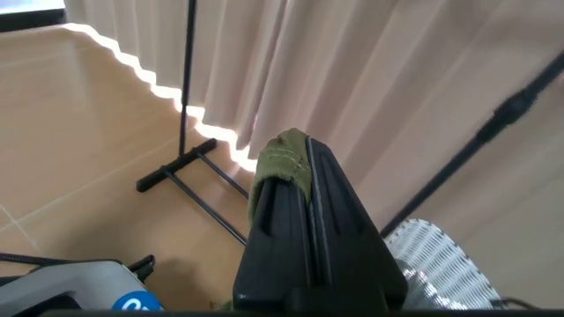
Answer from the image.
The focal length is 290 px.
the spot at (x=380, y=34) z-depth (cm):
73.5
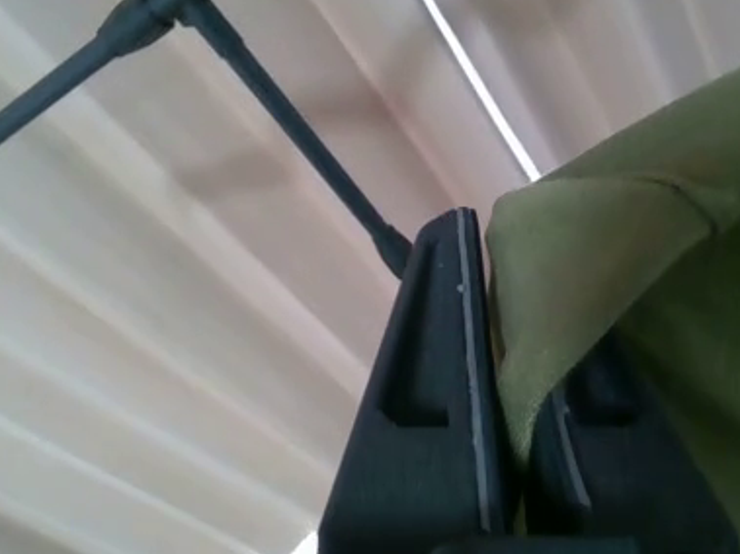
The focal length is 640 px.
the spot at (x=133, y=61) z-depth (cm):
75.8
